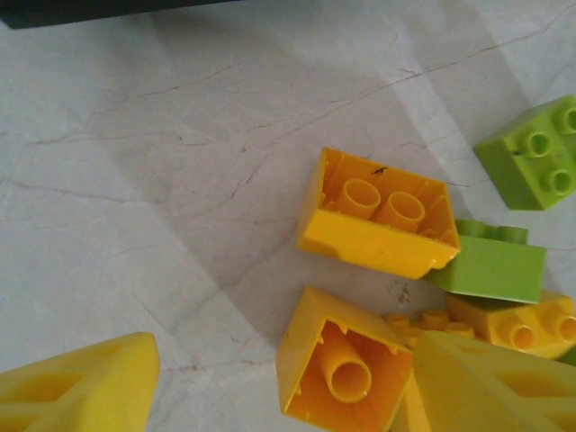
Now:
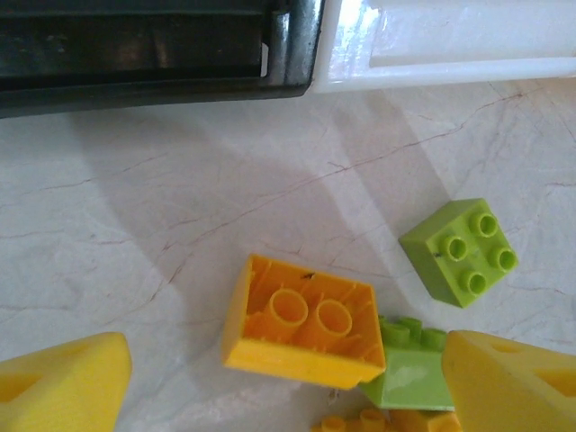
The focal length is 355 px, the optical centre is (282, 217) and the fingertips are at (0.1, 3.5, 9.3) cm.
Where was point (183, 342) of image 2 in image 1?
[259, 239]
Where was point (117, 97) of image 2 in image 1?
out of view
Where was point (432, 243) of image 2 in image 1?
[510, 140]
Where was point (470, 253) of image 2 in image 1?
[554, 151]
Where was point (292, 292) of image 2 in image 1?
[364, 182]
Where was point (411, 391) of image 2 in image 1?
[485, 280]
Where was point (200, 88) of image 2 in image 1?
out of view
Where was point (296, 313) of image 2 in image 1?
[369, 199]
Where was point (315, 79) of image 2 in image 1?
out of view
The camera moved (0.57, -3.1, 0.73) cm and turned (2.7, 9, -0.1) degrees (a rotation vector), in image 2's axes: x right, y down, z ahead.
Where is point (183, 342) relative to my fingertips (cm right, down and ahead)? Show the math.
In image 1: (259, 239)
Lens distortion: small
Without the rotation = (259, 239) rotated by (-2.7, -9, 0.1) degrees = (202, 257)
Disparity in y = 257 - 342 = -85 px
Pixels from centre = 257 - 217 = 40 px
Depth = (focal length × move down - pixels from centre × move ahead) / disparity = (355 × (-3.1) - 40 × 0.73) / (-85) = (-1100.5 - 29.2) / (-85) = -1129.7 / (-85) = 13.3 cm
Right of the camera = (x - centre x) × depth / focal length = (183 - 282) × 13.3 / 355 = -3.7 cm
Down from the camera = (y - centre y) × depth / focal length = (342 - 217) × 13.3 / 355 = 4.7 cm
Offset = (right, down, depth) - fingertips = (-3.7, 4.7, 13.3) - (0.1, 3.5, 9.3) = (-3.8, 1.2, 4.0) cm
Between the fingers? no
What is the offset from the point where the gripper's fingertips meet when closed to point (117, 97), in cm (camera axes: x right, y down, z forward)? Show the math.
In image 1: out of view, so can't triangulate
Estimated depth ≈ 9.9 cm
Right of the camera = (x - centre x) × depth / focal length = (117 - 282) × 9.9 / 355 = -4.6 cm
Down from the camera = (y - centre y) × depth / focal length = (97 - 217) × 9.9 / 355 = -3.3 cm
Offset = (right, down, depth) - fingertips = (-4.6, -3.3, 9.9) - (0.1, 3.5, 9.3) = (-4.7, -6.8, 0.6) cm
Between the fingers? no
